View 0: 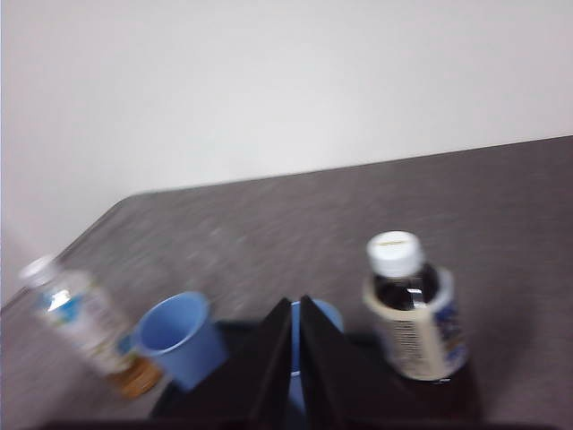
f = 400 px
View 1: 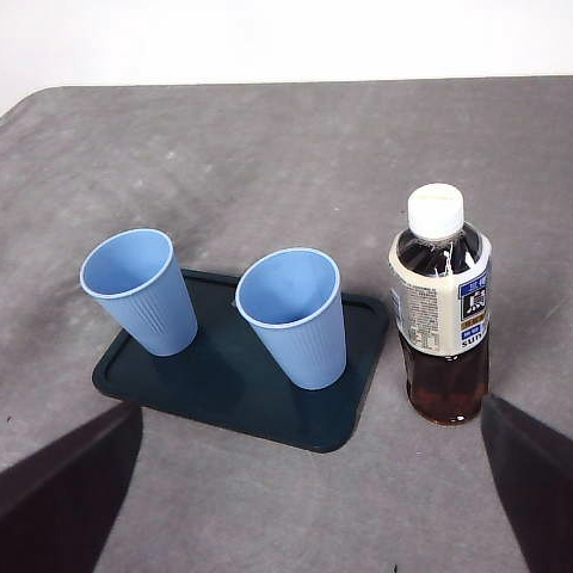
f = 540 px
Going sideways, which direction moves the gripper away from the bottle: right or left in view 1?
Left
